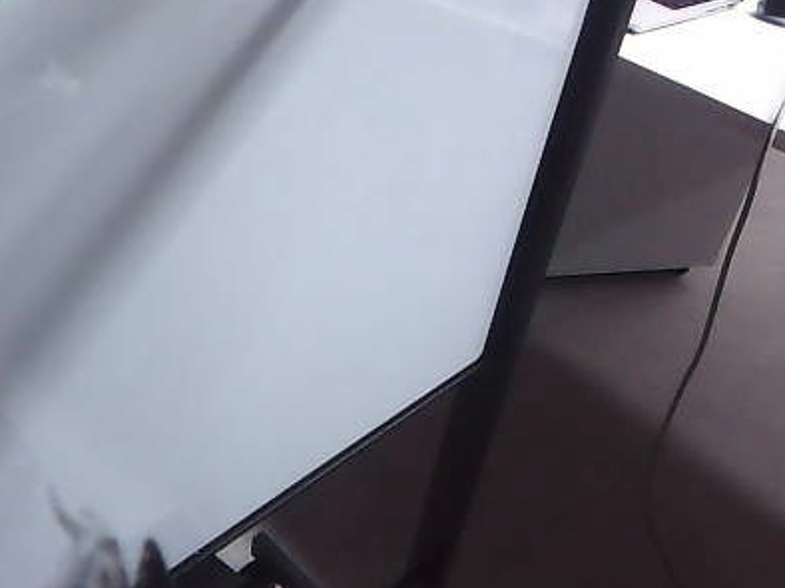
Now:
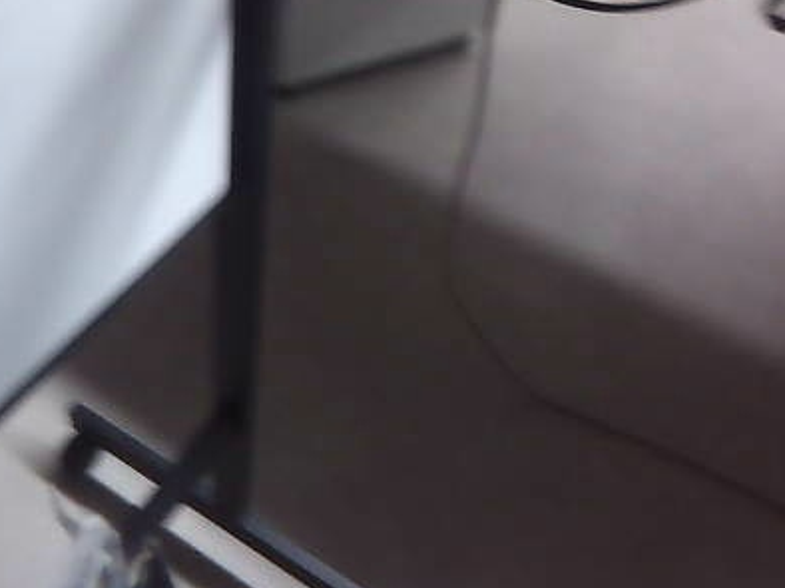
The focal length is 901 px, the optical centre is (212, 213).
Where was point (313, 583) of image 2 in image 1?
out of view
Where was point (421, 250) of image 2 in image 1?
[616, 471]
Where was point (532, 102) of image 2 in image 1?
[750, 348]
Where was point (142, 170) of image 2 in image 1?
[429, 329]
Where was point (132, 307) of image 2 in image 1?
hidden
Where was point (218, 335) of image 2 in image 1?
[433, 496]
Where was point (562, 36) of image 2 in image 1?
out of view
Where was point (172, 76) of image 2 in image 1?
[471, 259]
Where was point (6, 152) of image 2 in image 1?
[353, 293]
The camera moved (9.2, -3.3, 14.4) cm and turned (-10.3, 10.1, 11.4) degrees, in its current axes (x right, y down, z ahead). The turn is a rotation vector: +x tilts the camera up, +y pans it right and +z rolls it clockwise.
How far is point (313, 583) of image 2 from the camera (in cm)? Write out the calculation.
Same point in image 1: out of view, so can't triangulate
Estimated depth ~ 108.5 cm
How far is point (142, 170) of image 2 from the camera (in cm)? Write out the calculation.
Same point in image 1: (429, 329)
Lens distortion: small
Without the rotation = (429, 329) rotated by (10.3, -10.1, -11.4) degrees = (268, 138)
Disparity in x = 268 - 142 = 126 px
Pixels from centre = 268 - 212 = 56 px
Depth = (focal length * move right - pixels from centre * move ahead) / disparity = (901 * 9.2 - 56 * 14.4) / 126 = (8289.2 - 806.4) / 126 = 7482.8 / 126 = 59.4 cm
